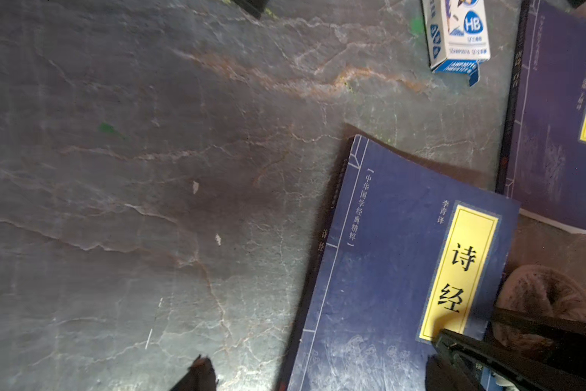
Operator question: is the brownish cloth at (x=541, y=298) to the gripper's left in this view?
no
How far forward of the tool tip is the brownish cloth at (x=541, y=298), along the tool axis? Use a full sentence.
Ignoring sideways offset, the brownish cloth at (x=541, y=298) is ahead of the fingertips along the gripper's axis by 10.6 centimetres.
